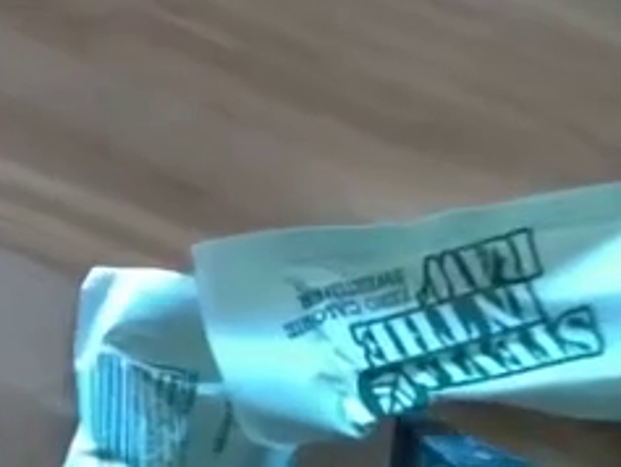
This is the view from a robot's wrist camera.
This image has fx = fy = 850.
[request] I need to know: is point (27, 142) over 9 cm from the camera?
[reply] yes
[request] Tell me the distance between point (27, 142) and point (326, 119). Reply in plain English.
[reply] Estimated: 4.0 cm.
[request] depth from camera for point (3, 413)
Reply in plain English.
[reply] Estimated at 10.9 cm.
